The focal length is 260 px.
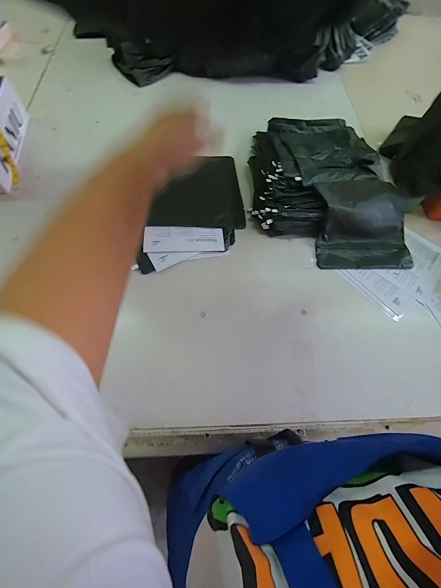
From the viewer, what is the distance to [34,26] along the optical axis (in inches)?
41.66

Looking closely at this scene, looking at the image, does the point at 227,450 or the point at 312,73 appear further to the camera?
the point at 312,73

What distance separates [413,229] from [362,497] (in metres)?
0.859

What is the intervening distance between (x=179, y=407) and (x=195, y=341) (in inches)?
5.66

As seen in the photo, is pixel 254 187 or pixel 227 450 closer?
pixel 227 450

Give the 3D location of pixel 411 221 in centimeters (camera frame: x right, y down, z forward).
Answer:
(59.8, -22.7, 81.1)

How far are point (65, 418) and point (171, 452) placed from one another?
0.441 meters

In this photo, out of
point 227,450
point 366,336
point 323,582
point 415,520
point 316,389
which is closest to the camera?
point 323,582

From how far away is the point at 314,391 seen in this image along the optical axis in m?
0.576

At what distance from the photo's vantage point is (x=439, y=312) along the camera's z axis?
26.92 inches

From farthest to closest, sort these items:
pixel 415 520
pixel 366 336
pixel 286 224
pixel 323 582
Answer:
pixel 286 224
pixel 366 336
pixel 415 520
pixel 323 582

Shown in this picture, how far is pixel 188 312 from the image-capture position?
2.028 ft

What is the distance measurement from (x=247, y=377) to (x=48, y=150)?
0.907 metres

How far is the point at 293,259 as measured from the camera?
707 millimetres

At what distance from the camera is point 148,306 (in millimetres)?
592

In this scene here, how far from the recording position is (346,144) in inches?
33.56

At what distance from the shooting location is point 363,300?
0.678 m

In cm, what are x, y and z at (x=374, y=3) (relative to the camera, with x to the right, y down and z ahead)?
(76.3, -144.2, 128.8)

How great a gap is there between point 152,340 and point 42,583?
18.67 inches

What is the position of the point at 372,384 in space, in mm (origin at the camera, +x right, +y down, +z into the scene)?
(347, 207, 592)

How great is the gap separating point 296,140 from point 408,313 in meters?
0.643

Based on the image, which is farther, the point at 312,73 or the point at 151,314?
the point at 312,73

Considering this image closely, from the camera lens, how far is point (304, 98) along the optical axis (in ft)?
3.483
